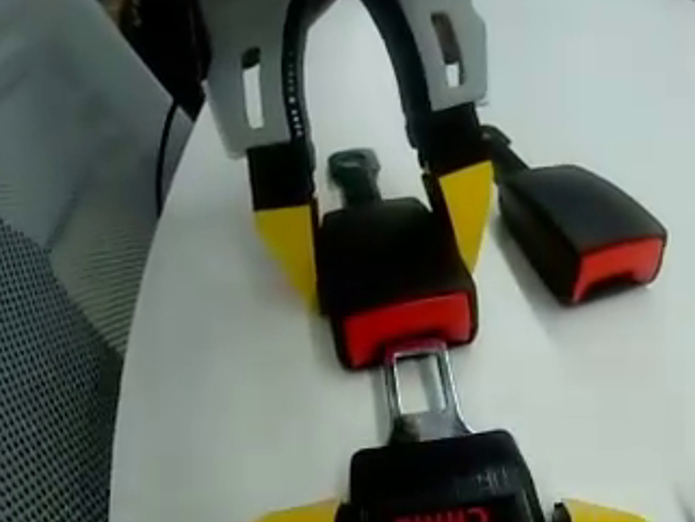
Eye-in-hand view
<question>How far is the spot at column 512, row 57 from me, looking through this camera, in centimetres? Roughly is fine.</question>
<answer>Close to 39cm.</answer>
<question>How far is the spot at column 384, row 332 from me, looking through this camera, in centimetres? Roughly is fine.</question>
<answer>Close to 16cm.</answer>
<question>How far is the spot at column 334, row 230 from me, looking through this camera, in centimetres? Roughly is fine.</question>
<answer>Close to 19cm.</answer>
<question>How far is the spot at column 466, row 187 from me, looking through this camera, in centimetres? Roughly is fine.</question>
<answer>Close to 16cm.</answer>
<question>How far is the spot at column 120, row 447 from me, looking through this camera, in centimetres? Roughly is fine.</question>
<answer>Close to 15cm.</answer>
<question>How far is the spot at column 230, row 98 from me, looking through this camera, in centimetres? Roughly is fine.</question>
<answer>Close to 14cm.</answer>
